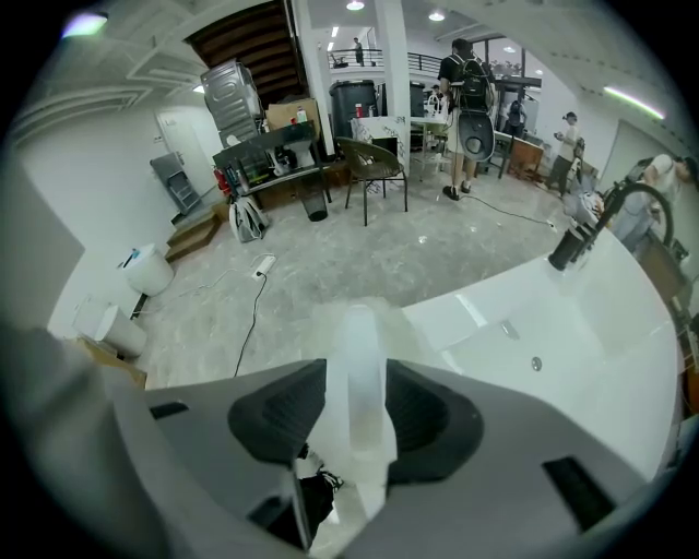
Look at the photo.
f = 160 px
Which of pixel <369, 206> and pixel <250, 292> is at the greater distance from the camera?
pixel <369, 206>
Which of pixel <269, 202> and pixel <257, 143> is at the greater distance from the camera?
pixel <269, 202>
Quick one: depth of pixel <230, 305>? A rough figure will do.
99 centimeters
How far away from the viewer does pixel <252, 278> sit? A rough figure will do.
112 centimeters
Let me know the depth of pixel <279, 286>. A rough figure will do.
104 centimeters
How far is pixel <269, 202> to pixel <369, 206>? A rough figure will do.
135 centimeters
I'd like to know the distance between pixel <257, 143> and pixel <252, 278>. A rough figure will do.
122 centimeters
